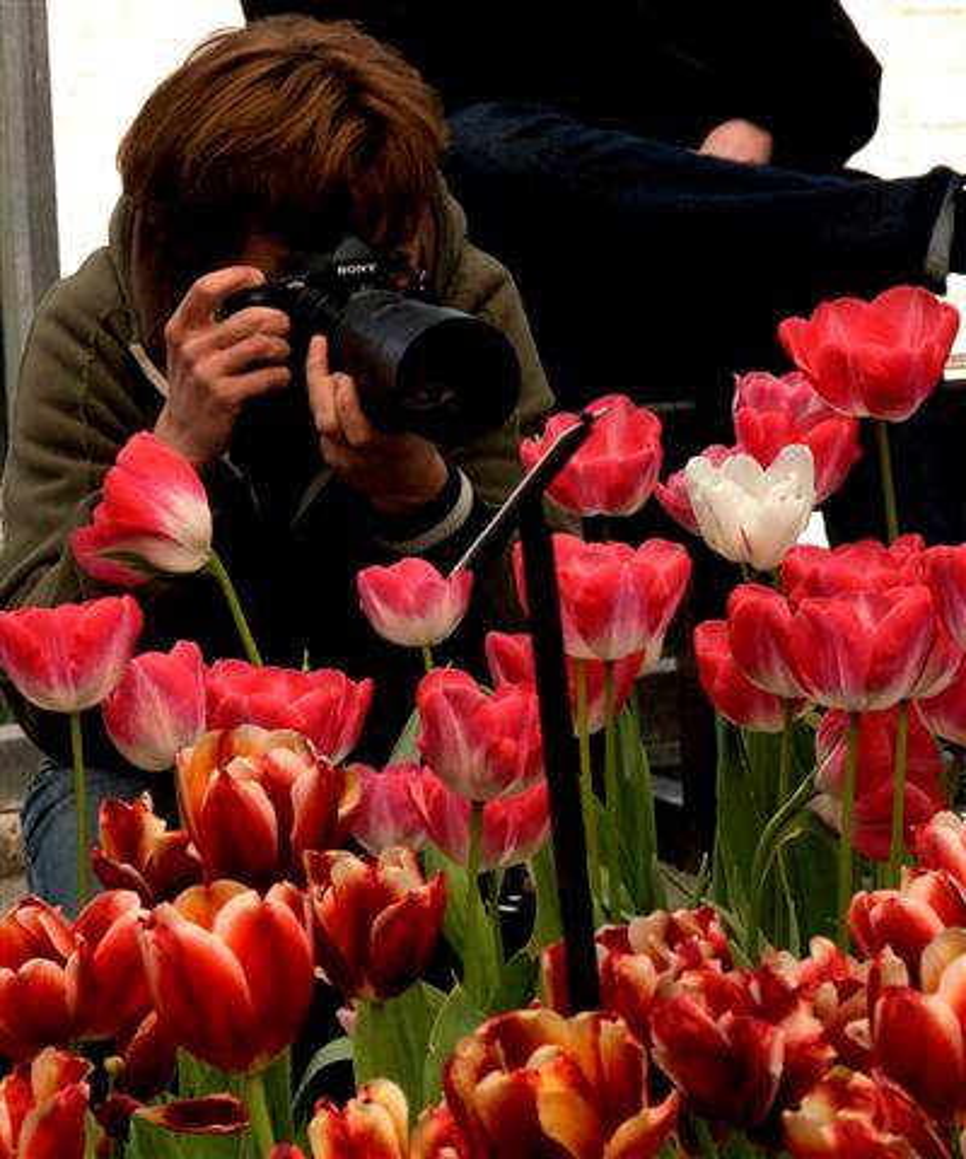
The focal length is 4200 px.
| greater camera distance (the white tulip at (752, 505), the point at (177, 131)) | point at (177, 131) |
| the green leaf at (447, 1037) distance from viewpoint (m) | 1.84 |
| depth at the green stem at (612, 798) (m) | 2.10 |
